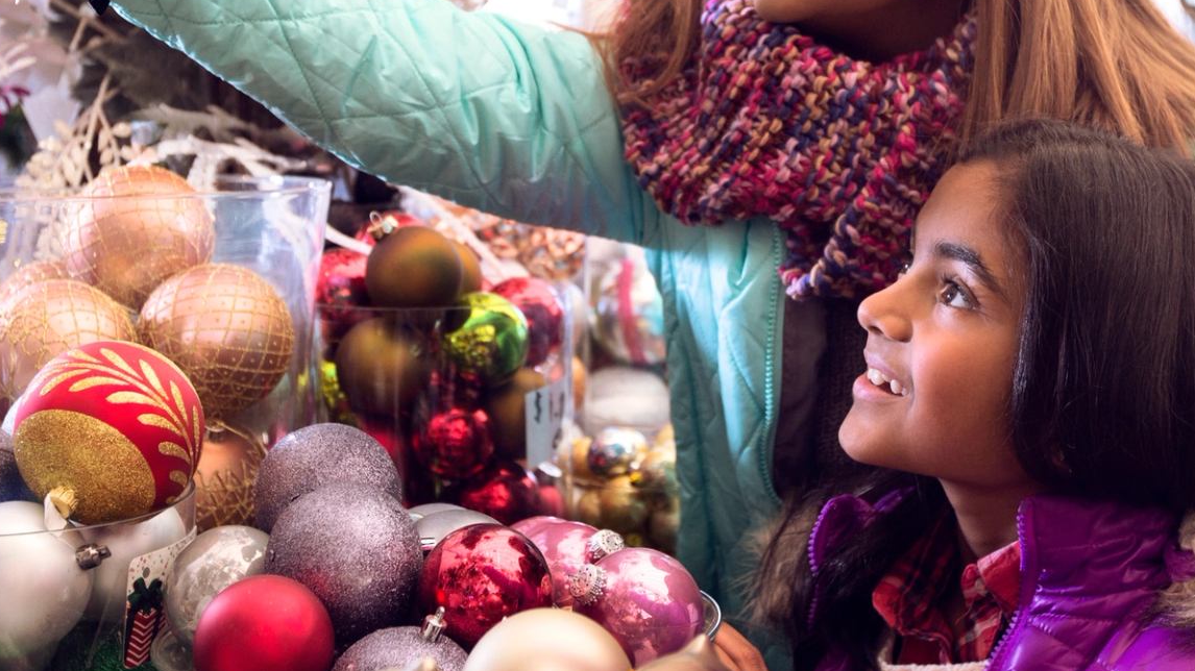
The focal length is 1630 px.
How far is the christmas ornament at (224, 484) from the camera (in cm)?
86.7
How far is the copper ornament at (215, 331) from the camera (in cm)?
88.5
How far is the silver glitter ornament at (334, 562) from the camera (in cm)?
73.6
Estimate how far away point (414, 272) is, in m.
1.064
